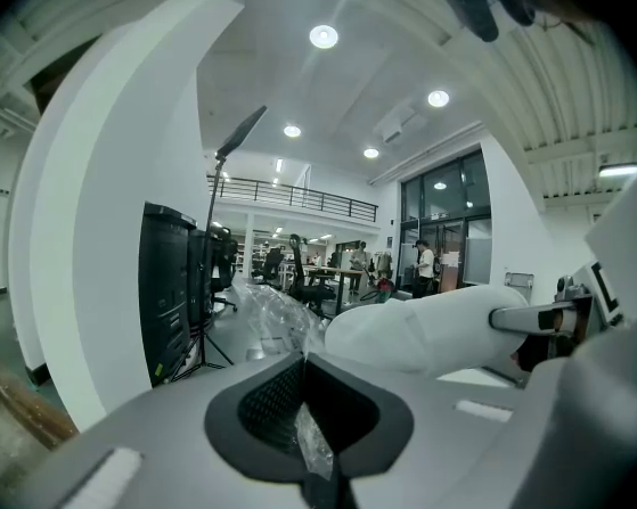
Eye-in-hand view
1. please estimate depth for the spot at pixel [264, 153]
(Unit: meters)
6.039
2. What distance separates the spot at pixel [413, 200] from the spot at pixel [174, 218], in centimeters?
701.8
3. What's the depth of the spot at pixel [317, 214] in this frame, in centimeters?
638.4
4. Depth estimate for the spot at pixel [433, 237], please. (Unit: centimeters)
515.7
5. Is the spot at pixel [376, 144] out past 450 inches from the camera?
No
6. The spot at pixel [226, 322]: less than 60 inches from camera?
No
